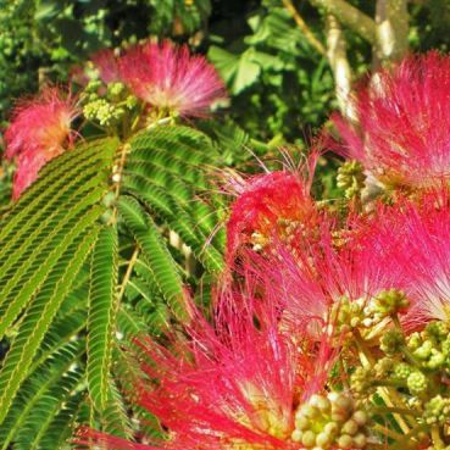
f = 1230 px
> Let me know the length of the yellow-green bud cluster at [367, 310]. Measure in centimeters.
approximately 2.1 cm
> If I'm looking through this camera, how far away is the flower cluster at [433, 346]? Measure in centimeters.
approximately 31.0 cm
> Please compare the yellow-green bud cluster at [367, 310] and the fluffy pink flower at [442, 131] and say which is nearer to the camera.
the yellow-green bud cluster
